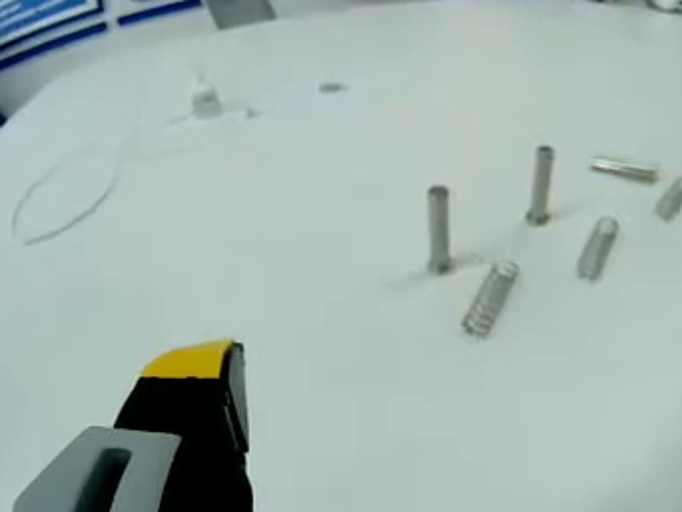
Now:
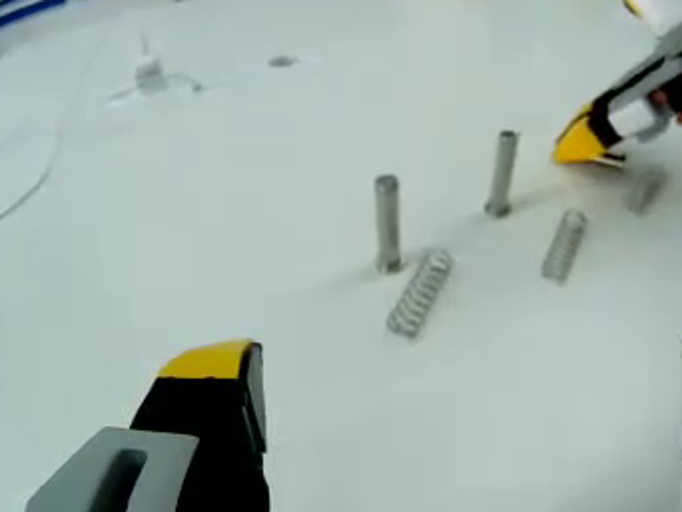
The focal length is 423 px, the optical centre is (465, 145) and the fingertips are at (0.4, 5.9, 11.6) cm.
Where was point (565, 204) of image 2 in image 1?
[599, 212]
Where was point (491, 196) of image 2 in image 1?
[531, 206]
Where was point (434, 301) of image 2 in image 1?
[502, 305]
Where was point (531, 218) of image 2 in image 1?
[568, 225]
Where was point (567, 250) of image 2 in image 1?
[600, 253]
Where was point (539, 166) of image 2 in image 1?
[575, 177]
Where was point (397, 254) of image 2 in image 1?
[447, 257]
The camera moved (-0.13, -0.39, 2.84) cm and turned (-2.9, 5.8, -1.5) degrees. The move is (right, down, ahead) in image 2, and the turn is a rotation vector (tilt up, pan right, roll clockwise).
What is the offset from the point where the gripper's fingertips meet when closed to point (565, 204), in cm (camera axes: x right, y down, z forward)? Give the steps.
Match in image 1: (599, 212)
Lens distortion: too large to triangulate
Estimated depth ≈ 29.1 cm
Right of the camera ≈ 7.0 cm
Down from the camera ≈ 4.2 cm
From the fingertips = (right, down, depth) - fingertips = (7.0, 4.2, 29.1) - (0.4, 5.9, 11.6) = (6.6, -1.7, 17.5) cm
Between the fingers? no
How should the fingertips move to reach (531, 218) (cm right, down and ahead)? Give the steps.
Match in image 1: (568, 225)
Lens distortion: too large to triangulate
Estimated depth ≈ 27.5 cm
Right of the camera = (x - centre x) × depth / focal length = (531 - 465) × 27.5 / 423 = 4.3 cm
Down from the camera = (y - centre y) × depth / focal length = (218 - 145) × 27.5 / 423 = 4.7 cm
From the fingertips = (right, down, depth) - fingertips = (4.3, 4.7, 27.5) - (0.4, 5.9, 11.6) = (3.9, -1.2, 15.9) cm
Between the fingers? no
